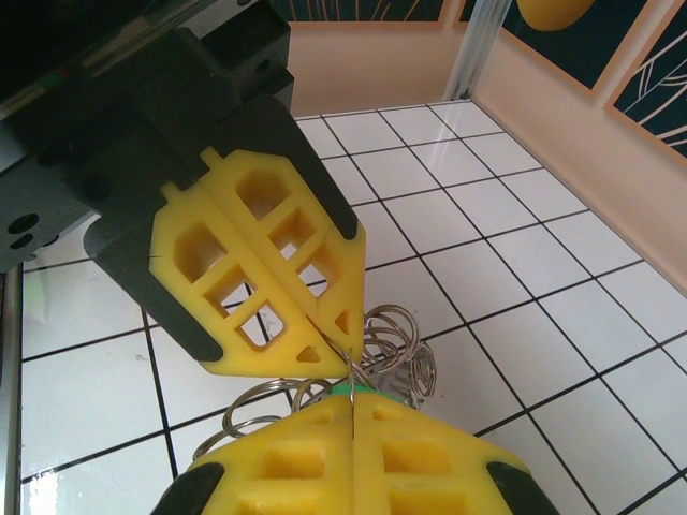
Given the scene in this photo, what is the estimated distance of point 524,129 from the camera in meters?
0.736

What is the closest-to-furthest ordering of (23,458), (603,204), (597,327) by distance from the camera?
(23,458)
(597,327)
(603,204)

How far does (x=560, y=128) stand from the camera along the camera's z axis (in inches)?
26.51

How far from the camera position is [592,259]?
0.544 m

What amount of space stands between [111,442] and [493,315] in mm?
377

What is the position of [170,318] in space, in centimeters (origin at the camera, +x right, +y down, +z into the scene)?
(-3.7, 1.2, 9.1)

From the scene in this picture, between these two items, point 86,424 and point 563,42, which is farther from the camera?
point 563,42

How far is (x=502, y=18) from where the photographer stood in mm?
724

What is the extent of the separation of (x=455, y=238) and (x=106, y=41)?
1.580 feet

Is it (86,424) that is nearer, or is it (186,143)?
(186,143)

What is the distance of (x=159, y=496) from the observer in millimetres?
306

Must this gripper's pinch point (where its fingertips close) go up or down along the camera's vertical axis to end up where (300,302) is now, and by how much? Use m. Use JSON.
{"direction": "up", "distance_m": 0.025}

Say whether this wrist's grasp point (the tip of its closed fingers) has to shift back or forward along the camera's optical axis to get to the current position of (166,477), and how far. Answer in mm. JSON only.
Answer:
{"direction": "forward", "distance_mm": 221}

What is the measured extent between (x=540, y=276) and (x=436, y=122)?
32.9cm

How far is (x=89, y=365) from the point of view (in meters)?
0.359

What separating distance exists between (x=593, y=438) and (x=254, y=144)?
42.6 cm

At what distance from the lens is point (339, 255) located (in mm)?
105

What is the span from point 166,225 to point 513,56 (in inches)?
31.37

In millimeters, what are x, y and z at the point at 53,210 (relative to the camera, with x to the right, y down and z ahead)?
(-69, -12, 100)

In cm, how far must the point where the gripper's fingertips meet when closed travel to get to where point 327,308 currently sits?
2.7

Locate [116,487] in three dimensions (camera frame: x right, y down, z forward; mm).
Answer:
(-165, 164, 305)

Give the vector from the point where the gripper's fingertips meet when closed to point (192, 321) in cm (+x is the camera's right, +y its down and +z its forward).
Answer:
(-3.5, -2.1, 0.0)

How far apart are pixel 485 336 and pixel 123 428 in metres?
0.343

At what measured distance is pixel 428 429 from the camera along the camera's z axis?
7.3 centimetres

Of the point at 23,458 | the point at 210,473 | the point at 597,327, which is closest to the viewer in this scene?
the point at 210,473

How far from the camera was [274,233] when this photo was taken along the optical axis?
10.0cm

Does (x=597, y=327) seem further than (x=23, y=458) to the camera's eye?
Yes
